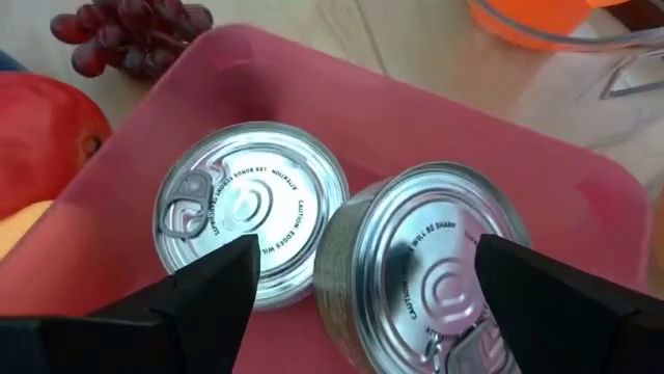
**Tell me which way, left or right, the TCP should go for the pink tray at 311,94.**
That's left.

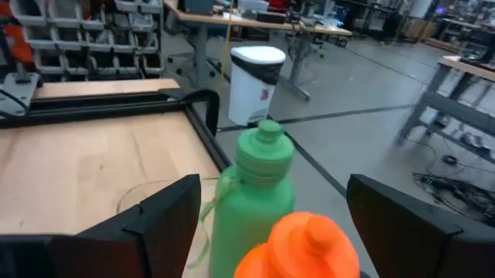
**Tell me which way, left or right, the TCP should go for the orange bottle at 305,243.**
That's right.

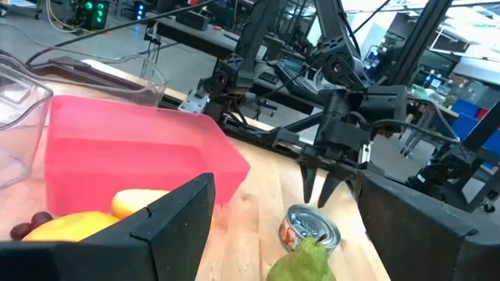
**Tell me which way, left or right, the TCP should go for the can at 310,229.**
That's right.

